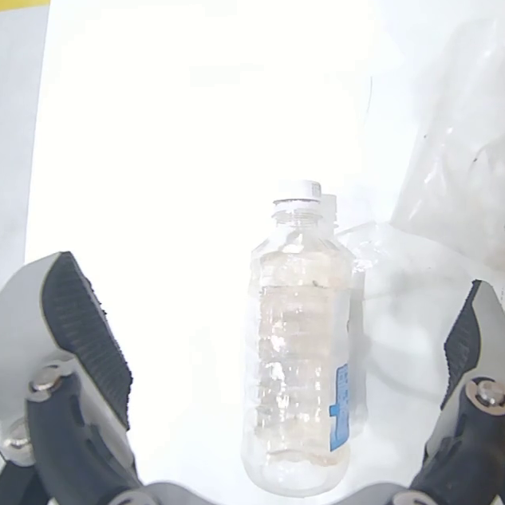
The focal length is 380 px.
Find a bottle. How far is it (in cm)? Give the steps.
Pixel: (300, 289)
Opposite edges: (295, 495), (299, 181)
Apparent size = sqrt((299 - 295)^2 + (495 - 181)^2) = 314 px
Real size: about 18.5 cm
Distance from the camera = focal length * real size / apparent size = 380 * 18.5 / 314 = 22.4 cm
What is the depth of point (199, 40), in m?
0.280
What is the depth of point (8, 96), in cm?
105.9
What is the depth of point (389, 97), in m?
0.245
